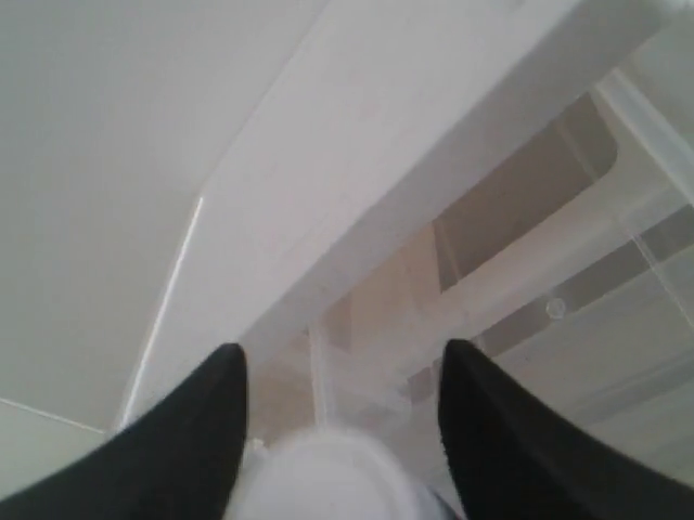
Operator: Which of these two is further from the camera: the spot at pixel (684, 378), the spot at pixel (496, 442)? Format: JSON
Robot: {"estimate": "spot at pixel (684, 378)"}
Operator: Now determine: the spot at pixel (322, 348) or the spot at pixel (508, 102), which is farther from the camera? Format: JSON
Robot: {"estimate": "spot at pixel (322, 348)"}
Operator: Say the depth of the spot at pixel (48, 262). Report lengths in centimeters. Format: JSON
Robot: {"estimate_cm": 55.5}
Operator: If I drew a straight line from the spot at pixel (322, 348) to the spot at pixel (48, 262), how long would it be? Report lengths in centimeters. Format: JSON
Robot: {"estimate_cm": 45.9}
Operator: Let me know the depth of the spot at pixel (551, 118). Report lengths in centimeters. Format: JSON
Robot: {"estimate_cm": 13.1}
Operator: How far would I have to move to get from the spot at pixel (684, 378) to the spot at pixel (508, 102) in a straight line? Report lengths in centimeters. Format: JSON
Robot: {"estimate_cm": 16.7}
